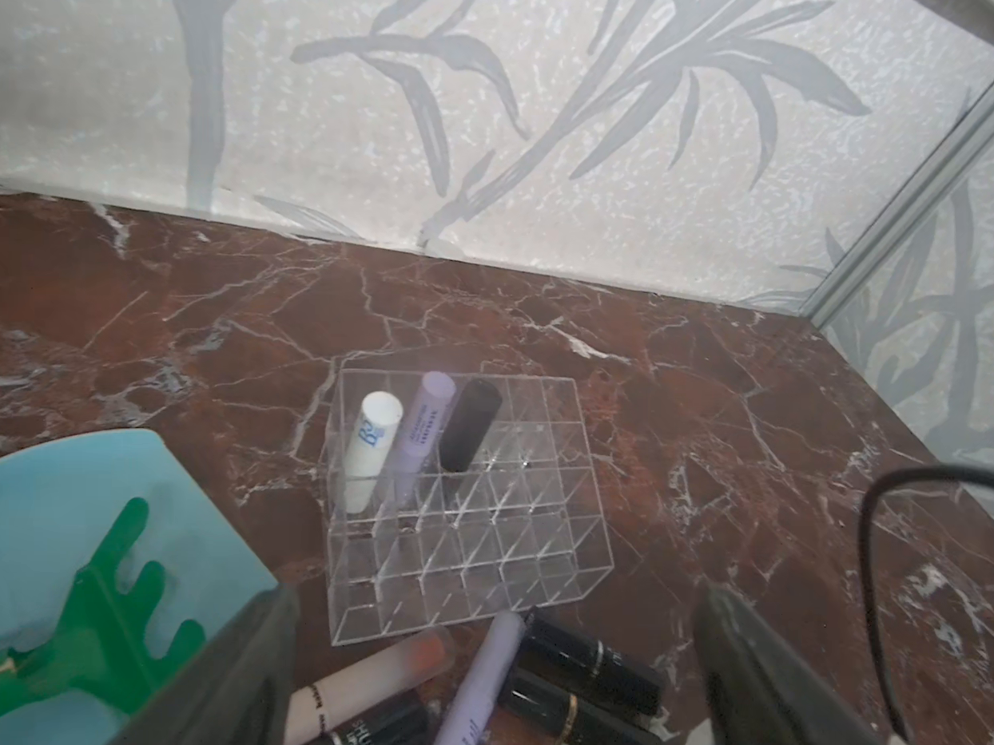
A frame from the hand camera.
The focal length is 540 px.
In the wrist image, what vertical offset does the green toy rake have from the end effector's pointing axis? Round it.
A correction of 0.11 m down.
Am I, at my fingertips, closer than 0.5 m to the organizer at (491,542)? Return a boolean.
true
How far to the left or right of where the gripper is pointing is the green toy rake? Round it.
My estimate is 0.15 m left.
Forward distance along the approach axis, fingertips to the green toy rake? Round it.
0.07 m or so.
